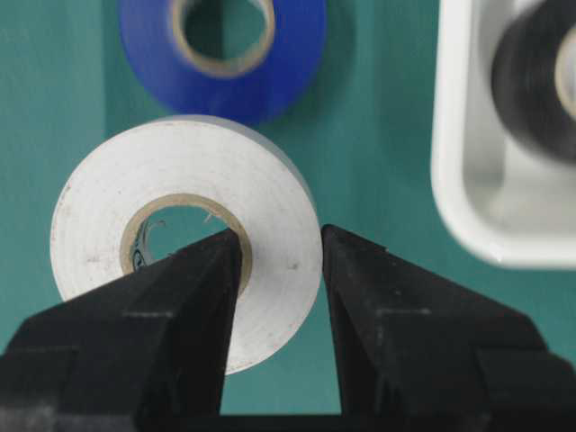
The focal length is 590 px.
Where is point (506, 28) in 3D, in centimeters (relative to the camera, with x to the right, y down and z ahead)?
(8.5, -7.6, 22.4)

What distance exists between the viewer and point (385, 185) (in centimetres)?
23.8

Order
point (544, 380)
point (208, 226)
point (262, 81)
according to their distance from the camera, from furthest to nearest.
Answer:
1. point (208, 226)
2. point (262, 81)
3. point (544, 380)

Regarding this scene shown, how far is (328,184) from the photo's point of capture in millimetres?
237

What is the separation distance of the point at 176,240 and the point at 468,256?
0.12 meters

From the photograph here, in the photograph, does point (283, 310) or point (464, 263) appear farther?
point (464, 263)

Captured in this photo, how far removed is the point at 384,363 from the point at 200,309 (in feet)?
0.13

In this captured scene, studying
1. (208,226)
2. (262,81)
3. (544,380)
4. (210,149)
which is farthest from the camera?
(208,226)

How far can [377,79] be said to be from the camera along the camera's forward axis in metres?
0.23

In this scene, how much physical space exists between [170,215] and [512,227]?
0.425 ft

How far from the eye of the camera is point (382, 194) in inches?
9.40

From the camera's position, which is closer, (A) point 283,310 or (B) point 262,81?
(A) point 283,310

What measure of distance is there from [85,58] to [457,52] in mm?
138

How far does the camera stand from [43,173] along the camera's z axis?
230mm

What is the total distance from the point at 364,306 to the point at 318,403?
0.523 feet

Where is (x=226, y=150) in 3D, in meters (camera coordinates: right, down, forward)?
(-0.015, -0.019, 0.149)

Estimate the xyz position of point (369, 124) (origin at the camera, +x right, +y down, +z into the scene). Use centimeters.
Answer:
(3.4, -4.0, 23.5)

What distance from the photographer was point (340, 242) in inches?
5.28

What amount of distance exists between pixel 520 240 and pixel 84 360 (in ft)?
0.53

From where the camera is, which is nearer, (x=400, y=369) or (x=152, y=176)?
(x=400, y=369)

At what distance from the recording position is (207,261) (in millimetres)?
121

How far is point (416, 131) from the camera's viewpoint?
0.24 meters

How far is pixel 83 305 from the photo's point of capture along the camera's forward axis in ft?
0.31
